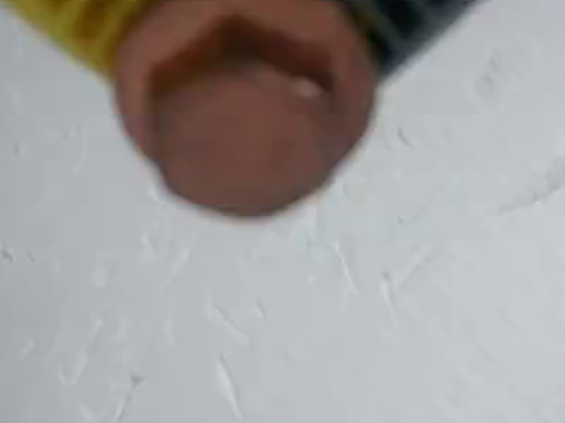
Prompt: Checking: how far is the surface at column 10, row 358 from my camera right now (mm)?
Response: 284mm.

Prompt: How far off is the surface at column 14, row 415 from whoever took this picture (mm)?
Response: 281mm.

Prompt: distance camera the surface at column 54, row 422
Use mm.
Response: 279mm.

Prompt: What's the depth to the surface at column 89, row 360 (mm)?
Response: 282mm.

Prompt: If I drew a straight line from the surface at column 14, row 415 to the surface at column 89, row 360, how long would it be (mm)?
Response: 42mm.

Prompt: How far do you reckon the surface at column 10, row 358 is from the surface at column 54, row 422 (mm)?
Response: 35mm.

